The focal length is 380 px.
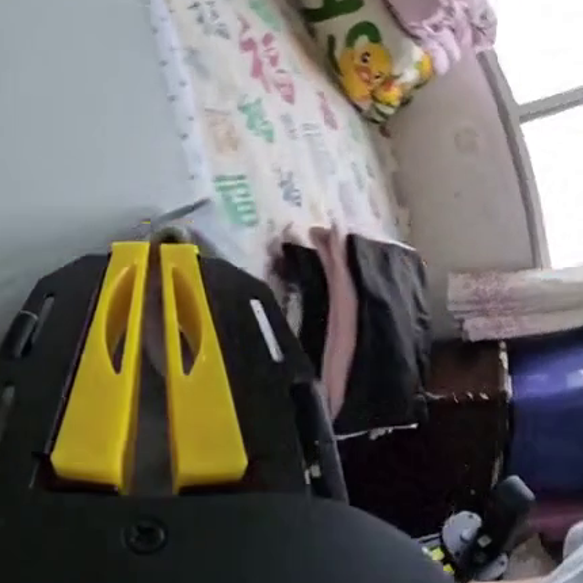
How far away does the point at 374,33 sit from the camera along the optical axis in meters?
1.043

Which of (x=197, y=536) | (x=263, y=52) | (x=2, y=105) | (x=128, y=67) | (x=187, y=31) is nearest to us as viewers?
(x=197, y=536)

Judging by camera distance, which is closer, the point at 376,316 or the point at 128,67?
the point at 128,67

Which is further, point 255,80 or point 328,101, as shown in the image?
point 328,101

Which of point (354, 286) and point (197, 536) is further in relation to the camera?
point (354, 286)

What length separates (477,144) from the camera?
1.566 metres

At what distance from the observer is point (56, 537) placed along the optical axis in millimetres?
43

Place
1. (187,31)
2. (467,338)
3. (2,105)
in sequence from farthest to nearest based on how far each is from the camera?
(467,338)
(187,31)
(2,105)

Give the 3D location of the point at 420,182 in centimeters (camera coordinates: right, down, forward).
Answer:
(61.6, -46.9, 171.3)

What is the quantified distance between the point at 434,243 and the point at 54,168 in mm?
1688

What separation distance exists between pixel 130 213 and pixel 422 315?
655 millimetres

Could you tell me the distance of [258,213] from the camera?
66.1 centimetres

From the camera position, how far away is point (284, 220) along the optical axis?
73.2 cm

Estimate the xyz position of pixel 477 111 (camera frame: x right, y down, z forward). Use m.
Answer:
(0.875, -0.723, 1.520)

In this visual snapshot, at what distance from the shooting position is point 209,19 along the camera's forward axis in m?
0.630

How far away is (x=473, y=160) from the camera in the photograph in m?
1.591

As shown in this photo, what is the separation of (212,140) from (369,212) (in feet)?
2.573

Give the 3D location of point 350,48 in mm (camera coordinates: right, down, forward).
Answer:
(244, -759, 1098)

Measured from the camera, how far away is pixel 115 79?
40.0 cm

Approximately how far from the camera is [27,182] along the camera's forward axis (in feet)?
0.953

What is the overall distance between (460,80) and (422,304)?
1.237 meters

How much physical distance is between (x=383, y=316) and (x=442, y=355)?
3.383ft
